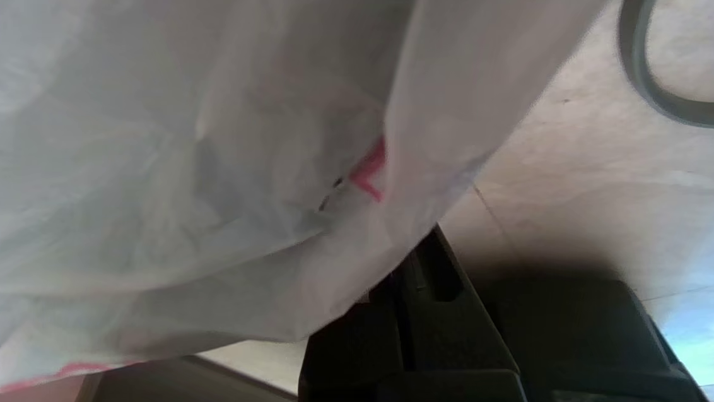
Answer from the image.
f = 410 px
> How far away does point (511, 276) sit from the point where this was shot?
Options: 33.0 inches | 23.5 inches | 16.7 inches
23.5 inches
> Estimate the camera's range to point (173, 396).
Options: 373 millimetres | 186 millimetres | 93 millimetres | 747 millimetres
747 millimetres
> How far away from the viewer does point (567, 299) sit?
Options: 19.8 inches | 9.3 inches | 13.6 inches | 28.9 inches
19.8 inches
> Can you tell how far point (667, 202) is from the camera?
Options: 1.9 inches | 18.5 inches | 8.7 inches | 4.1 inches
18.5 inches
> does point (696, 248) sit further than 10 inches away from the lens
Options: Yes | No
Yes
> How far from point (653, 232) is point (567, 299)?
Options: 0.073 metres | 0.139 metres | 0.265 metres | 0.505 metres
0.139 metres
